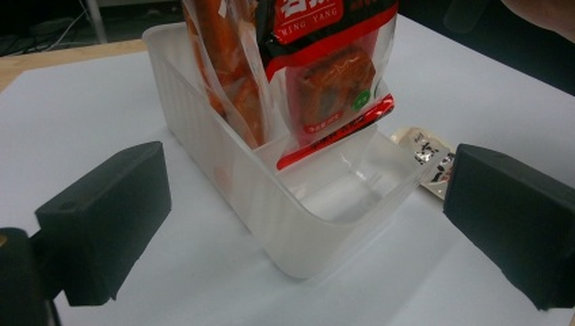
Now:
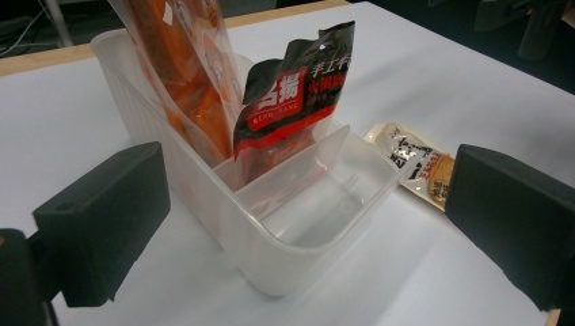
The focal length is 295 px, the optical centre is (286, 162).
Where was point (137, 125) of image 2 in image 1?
[178, 112]
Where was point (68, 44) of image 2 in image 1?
[104, 43]
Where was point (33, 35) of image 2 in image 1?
[72, 35]
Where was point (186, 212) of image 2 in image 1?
[216, 197]
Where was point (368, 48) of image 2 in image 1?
[394, 56]
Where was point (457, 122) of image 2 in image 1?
[482, 132]
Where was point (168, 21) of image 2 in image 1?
[222, 13]
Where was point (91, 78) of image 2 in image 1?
[133, 70]
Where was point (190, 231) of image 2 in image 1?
[220, 214]
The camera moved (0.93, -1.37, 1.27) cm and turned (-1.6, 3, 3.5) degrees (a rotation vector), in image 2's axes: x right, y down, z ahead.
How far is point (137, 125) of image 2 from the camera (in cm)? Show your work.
In image 1: (178, 112)
Lens distortion: small
Corrected for the turn = (178, 112) rotated by (1.6, -3, -3.5) degrees = (156, 110)
Parallax in x = 156 - 137 = 19 px
Pixels from centre = 156 - 286 = -130 px
Depth = (focal length * move right - pixels from centre * move ahead) / parallax = (295 * 0.93 - (-130) * 1.27) / 19 = (274.35 - (-165.1)) / 19 = 439.45 / 19 = 23.1 cm
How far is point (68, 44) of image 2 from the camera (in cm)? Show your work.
In image 1: (104, 43)
Lens distortion: small
Corrected for the turn = (104, 43) rotated by (1.6, -3, -3.5) degrees = (72, 41)
Parallax in x = 72 - 68 = 4 px, too small to triangulate
Depth ≈ 143.1 cm
